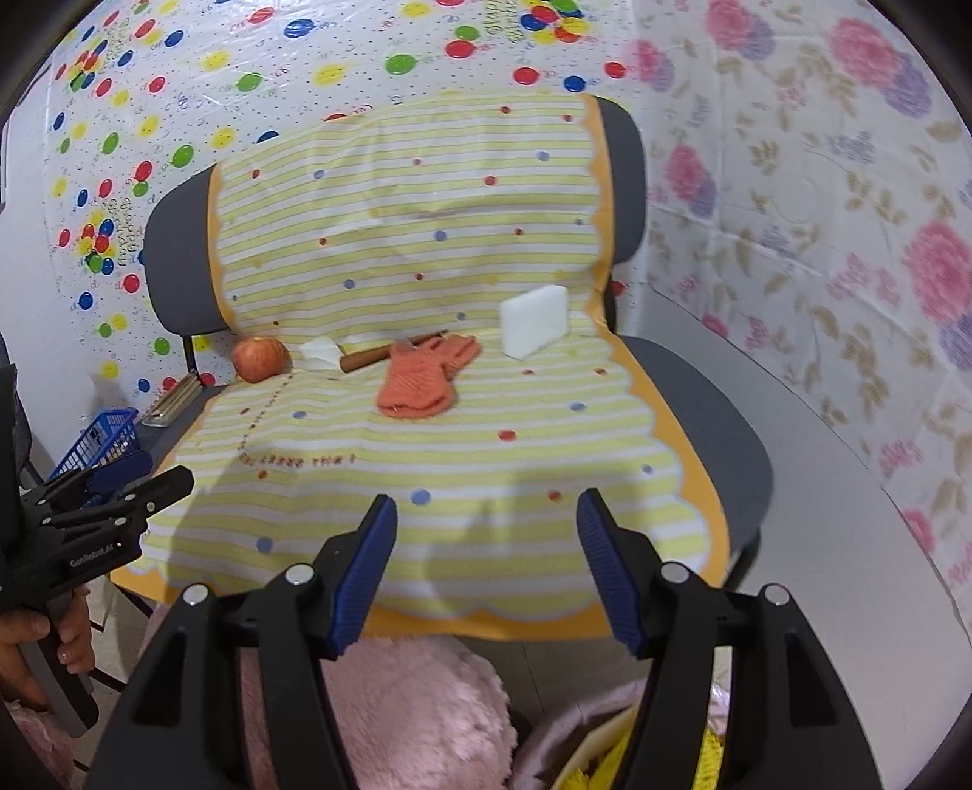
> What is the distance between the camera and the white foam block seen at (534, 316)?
Approximately 444 mm.
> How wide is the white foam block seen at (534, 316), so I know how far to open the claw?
Approximately 72 mm.
